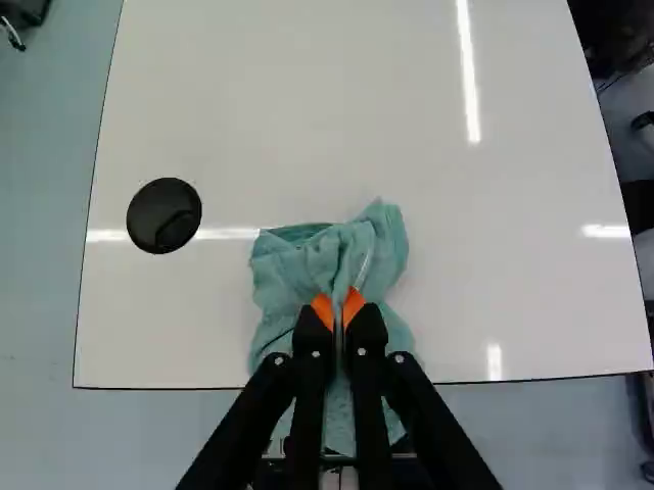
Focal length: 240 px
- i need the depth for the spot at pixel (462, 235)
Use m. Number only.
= 0.255
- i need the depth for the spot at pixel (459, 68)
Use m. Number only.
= 0.281
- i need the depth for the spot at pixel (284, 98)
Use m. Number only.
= 0.286
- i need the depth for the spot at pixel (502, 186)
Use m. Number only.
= 0.260
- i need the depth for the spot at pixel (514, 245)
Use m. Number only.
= 0.251
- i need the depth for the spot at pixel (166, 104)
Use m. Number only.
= 0.295
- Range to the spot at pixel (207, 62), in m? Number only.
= 0.298
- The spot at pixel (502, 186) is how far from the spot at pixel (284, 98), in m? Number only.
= 0.264
